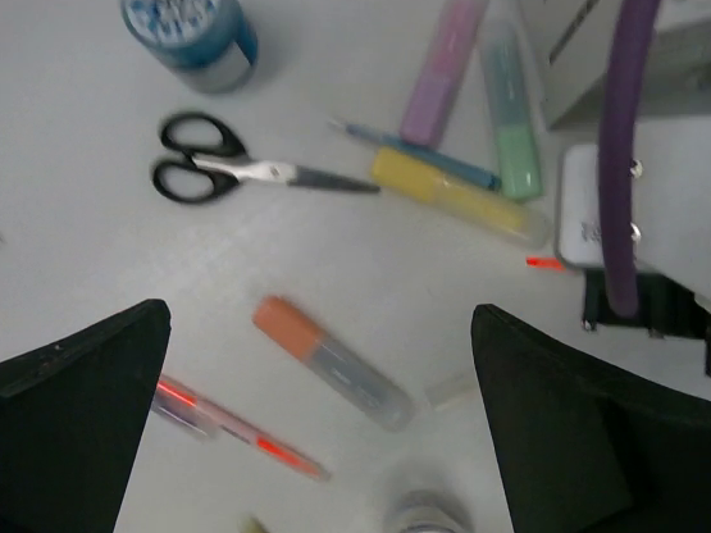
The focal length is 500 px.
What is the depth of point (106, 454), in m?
0.111
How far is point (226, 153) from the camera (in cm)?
34.4
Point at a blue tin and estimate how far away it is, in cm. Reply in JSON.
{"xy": [188, 5], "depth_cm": 28.6}
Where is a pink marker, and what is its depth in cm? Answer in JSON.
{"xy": [443, 62], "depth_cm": 32.0}
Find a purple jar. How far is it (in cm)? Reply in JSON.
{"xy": [431, 531], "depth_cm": 27.5}
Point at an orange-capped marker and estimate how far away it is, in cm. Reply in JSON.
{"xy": [317, 350], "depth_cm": 32.1}
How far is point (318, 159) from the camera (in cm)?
34.2
